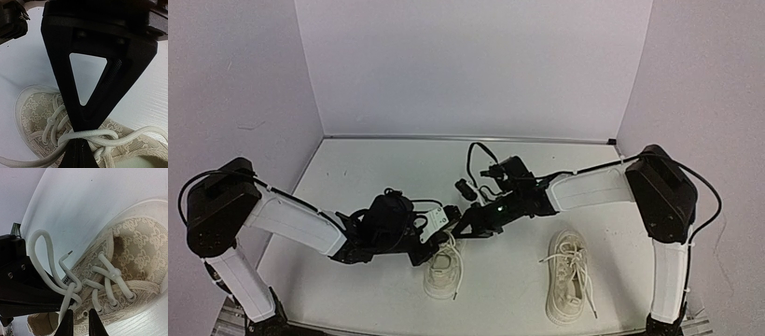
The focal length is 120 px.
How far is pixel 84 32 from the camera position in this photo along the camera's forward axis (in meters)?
0.058

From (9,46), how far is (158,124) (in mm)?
436

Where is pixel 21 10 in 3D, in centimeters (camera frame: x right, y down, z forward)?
(-4.5, -5.4, 6.7)

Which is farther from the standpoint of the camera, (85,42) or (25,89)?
(25,89)

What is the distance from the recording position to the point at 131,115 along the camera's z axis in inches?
6.23

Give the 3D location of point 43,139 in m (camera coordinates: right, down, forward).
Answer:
(-0.044, 0.062, 0.118)

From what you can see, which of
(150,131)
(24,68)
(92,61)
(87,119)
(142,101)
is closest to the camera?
(87,119)

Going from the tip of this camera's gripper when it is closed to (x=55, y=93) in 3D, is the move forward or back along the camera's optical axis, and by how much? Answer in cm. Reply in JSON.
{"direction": "forward", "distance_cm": 5.3}

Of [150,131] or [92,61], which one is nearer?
[150,131]

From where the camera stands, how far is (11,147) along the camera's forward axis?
171 mm

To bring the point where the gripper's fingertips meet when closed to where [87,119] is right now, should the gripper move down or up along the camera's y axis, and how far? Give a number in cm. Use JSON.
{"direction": "up", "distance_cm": 2.4}

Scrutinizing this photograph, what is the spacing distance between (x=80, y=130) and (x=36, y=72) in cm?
18.9

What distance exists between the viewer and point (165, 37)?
0.049 m

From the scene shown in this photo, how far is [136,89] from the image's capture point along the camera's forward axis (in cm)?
17.4

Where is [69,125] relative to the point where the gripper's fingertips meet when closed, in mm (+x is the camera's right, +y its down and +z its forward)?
(-12, -8, 22)

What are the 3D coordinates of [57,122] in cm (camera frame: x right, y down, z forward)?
(-2.8, 4.2, 12.2)

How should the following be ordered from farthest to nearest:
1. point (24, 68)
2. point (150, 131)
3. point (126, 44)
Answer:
point (24, 68)
point (150, 131)
point (126, 44)

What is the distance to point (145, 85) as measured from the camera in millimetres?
173

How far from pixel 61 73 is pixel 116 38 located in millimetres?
36

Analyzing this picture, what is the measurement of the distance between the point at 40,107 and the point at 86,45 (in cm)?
11.7

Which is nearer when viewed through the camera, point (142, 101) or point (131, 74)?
point (131, 74)

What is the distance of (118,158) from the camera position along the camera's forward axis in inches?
3.11

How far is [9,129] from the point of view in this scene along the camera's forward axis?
0.621 feet

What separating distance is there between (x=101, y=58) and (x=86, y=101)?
0.283 feet

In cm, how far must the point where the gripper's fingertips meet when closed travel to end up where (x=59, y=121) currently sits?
3.7

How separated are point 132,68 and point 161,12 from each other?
0.036m

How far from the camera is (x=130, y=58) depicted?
6.2cm
